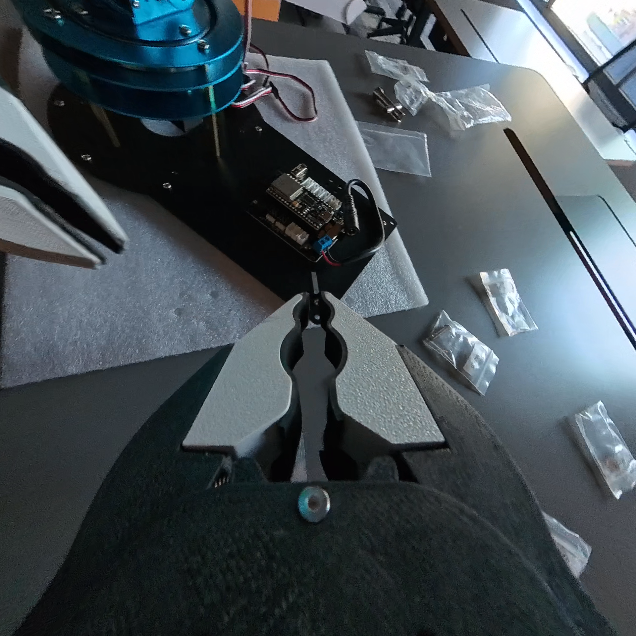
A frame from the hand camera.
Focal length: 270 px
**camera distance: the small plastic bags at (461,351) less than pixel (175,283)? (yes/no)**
No.

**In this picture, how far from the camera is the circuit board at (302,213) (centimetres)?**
19.9 centimetres or so.

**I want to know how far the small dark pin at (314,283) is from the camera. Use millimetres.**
Its depth is about 156 millimetres.

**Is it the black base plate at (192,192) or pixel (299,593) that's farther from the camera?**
It's the black base plate at (192,192).

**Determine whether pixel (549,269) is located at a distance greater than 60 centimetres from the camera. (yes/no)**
No.

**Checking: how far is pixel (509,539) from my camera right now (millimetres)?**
I'd say 49 millimetres.

